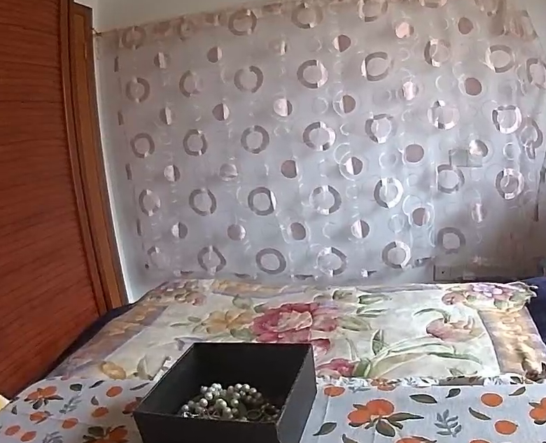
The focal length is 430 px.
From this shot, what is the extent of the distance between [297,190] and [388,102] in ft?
2.100

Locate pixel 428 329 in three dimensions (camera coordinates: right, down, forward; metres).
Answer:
(0.423, 0.282, 1.090)

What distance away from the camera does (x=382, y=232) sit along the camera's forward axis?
214.4 cm

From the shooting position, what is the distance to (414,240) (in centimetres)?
211.4

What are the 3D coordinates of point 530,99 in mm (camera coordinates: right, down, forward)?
(1237, -692, 1833)

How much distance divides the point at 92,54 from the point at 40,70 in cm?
122.8

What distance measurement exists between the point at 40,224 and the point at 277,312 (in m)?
0.798

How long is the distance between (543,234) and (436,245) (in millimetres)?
585

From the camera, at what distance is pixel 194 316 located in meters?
1.337

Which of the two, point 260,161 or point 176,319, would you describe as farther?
point 260,161

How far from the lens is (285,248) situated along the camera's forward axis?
2267 millimetres

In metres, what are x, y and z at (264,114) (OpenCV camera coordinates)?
(-0.050, -0.552, 2.168)

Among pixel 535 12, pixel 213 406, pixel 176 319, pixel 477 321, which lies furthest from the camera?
pixel 535 12

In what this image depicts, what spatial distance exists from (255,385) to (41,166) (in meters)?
1.123

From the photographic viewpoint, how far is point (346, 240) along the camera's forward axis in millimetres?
2192

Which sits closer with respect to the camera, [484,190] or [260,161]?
[484,190]

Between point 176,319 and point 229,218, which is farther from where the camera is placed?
point 229,218

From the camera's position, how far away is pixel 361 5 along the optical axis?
196.8 cm

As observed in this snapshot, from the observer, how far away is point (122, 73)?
7.491 feet

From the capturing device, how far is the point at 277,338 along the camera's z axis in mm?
1160

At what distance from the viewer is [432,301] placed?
1.254 meters

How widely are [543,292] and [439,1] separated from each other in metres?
1.520

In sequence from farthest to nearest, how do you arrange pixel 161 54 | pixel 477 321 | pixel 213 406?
pixel 161 54 > pixel 477 321 > pixel 213 406
